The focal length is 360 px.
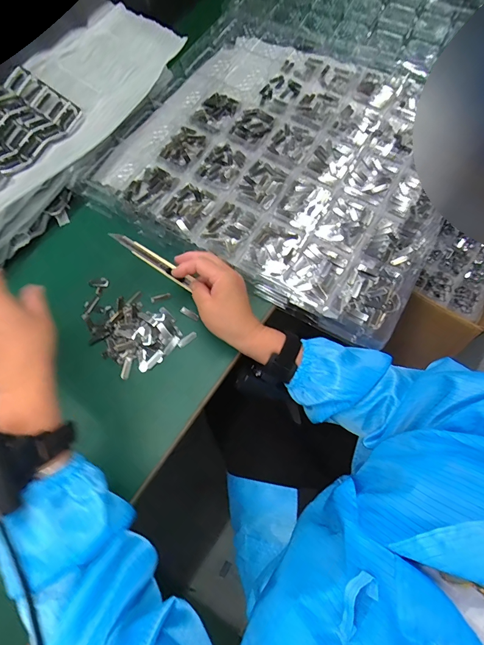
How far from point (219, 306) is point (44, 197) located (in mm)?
332

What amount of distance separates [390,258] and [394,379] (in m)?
0.191

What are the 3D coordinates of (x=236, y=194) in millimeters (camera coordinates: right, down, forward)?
(-8, -195, 545)

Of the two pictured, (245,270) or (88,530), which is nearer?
(88,530)

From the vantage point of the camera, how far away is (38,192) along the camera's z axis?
514 mm

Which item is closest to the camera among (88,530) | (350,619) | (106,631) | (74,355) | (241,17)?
(350,619)

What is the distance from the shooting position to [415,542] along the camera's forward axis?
23.0 centimetres

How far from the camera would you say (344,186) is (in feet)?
1.796

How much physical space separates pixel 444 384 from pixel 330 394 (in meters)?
0.114

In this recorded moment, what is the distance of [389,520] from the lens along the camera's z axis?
0.917ft

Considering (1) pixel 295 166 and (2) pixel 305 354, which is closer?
(2) pixel 305 354

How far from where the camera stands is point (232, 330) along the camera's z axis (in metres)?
0.425

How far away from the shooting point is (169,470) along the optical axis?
1.130m

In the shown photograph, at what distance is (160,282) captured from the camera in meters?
0.511

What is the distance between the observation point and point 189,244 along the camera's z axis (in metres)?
0.512

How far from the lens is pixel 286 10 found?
728 mm

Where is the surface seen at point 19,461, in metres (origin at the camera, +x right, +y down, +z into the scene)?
(-0.175, 0.110, 0.282)

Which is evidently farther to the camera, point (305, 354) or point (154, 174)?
point (154, 174)

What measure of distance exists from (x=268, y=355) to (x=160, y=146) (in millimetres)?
393

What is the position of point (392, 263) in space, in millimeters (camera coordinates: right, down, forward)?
(215, -84, 513)

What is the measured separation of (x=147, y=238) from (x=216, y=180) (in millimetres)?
141

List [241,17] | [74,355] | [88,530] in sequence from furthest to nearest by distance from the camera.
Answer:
[241,17] > [74,355] > [88,530]

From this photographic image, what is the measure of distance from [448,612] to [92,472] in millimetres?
286
